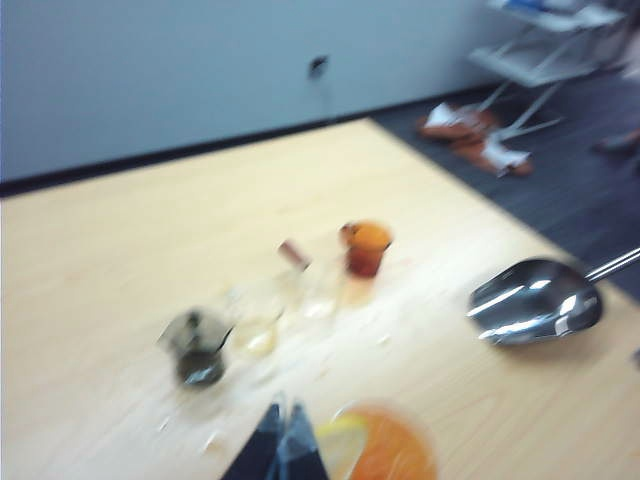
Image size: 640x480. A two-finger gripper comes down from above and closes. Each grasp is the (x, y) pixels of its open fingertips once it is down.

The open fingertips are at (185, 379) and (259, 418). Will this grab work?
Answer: No

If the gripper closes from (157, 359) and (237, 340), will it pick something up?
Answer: Yes

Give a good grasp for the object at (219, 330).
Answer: [[153, 354], [242, 344]]

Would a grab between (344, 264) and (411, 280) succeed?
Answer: No

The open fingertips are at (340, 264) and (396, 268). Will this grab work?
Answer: No

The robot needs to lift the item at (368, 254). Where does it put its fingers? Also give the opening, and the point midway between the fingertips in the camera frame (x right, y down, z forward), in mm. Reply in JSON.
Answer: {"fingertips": [[330, 241], [393, 258]], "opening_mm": 90, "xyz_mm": [46, 12, 622]}

